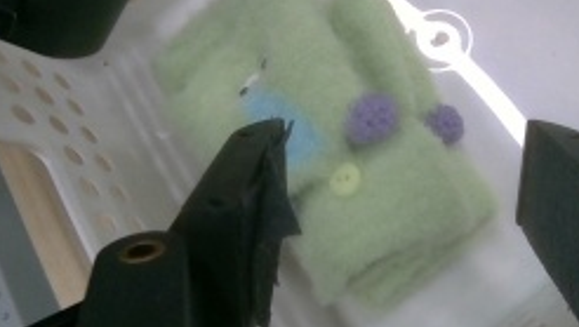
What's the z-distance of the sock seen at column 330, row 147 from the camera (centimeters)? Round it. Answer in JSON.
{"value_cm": 16}
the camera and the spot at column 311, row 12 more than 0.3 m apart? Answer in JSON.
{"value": false}
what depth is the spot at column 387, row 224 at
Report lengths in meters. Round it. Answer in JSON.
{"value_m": 0.16}
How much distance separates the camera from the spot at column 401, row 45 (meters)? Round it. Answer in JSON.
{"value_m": 0.17}
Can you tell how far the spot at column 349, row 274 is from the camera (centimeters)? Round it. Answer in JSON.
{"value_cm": 16}
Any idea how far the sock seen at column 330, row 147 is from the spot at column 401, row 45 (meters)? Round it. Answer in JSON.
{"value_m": 0.04}
